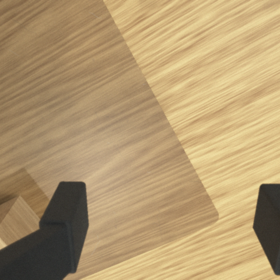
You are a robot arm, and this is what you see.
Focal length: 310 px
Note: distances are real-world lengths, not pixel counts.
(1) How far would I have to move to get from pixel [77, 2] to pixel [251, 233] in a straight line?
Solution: 9.6 inches
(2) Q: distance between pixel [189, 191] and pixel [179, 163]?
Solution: 1.2 inches
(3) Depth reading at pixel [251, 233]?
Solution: 11.4 inches
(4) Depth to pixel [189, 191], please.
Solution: 10.7 inches
